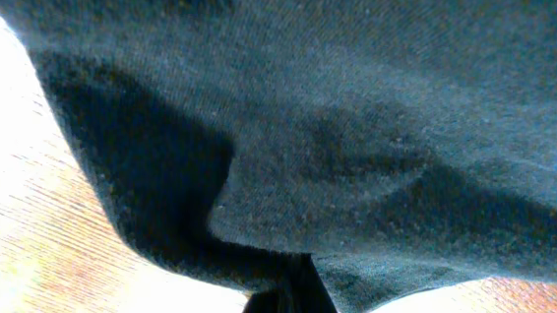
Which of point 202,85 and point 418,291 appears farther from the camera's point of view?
point 418,291

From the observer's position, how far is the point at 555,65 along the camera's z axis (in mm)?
64

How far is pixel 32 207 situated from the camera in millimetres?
90

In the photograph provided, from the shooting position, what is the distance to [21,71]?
0.071 meters

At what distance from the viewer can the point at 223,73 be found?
0.069 meters

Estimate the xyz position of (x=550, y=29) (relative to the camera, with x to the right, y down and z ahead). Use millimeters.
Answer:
(54, -25, 61)

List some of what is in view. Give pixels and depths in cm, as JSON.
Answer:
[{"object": "cloth", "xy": [372, 130], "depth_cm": 7.7}]

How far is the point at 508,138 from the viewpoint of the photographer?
76 mm

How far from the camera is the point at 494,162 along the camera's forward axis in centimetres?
8.2

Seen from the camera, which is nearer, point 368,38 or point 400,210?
point 368,38

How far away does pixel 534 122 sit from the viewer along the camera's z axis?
0.236 ft

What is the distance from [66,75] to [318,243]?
7.1 cm

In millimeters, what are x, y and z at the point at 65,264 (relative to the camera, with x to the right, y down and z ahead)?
(-66, 34, 102)

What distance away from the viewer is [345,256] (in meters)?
0.095

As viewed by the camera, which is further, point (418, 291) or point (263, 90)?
point (418, 291)

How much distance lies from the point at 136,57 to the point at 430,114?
2.59 inches

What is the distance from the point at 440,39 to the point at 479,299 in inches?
3.79

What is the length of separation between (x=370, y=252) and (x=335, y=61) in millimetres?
54
